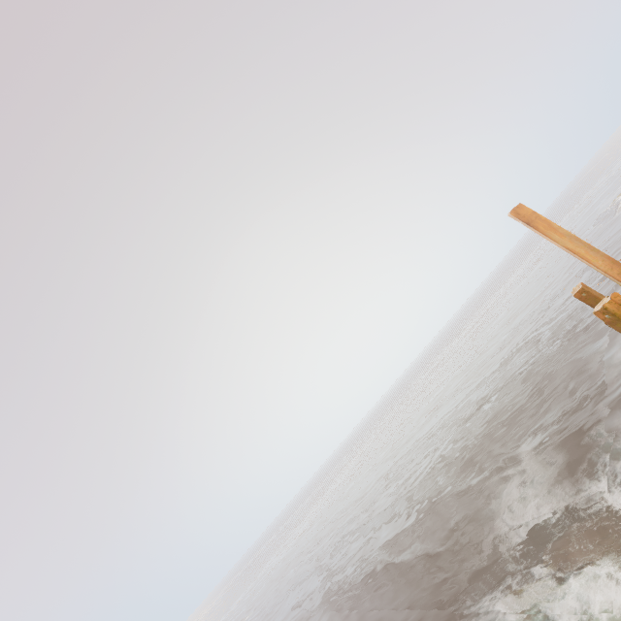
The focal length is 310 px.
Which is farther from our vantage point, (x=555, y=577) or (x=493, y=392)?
(x=493, y=392)

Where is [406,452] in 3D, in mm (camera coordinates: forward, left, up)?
(32312, -9946, -14793)

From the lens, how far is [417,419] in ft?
138

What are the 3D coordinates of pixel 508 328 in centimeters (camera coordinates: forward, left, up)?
(3516, -2247, -203)

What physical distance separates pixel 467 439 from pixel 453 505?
611 centimetres

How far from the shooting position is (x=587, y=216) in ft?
160

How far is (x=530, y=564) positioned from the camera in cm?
775

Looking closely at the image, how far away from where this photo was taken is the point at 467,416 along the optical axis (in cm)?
2316

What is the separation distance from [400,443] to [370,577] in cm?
2473

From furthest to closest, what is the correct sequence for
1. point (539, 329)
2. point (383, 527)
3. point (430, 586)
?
1. point (539, 329)
2. point (383, 527)
3. point (430, 586)

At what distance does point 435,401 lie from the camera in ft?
135

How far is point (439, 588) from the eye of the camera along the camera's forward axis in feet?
35.0

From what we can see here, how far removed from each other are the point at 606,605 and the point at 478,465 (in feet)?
35.1

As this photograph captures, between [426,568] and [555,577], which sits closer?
[555,577]

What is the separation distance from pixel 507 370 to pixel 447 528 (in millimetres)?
14178

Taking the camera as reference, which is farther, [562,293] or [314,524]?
[314,524]

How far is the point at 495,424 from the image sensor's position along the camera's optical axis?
1736cm

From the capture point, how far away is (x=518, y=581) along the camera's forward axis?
7.65 metres

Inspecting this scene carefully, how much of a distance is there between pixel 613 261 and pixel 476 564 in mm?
9866

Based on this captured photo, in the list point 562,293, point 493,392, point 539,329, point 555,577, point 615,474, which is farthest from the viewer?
point 562,293

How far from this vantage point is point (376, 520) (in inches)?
905

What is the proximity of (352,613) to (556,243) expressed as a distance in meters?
18.3

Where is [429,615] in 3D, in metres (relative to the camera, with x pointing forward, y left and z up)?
(10.05, -3.85, -9.87)
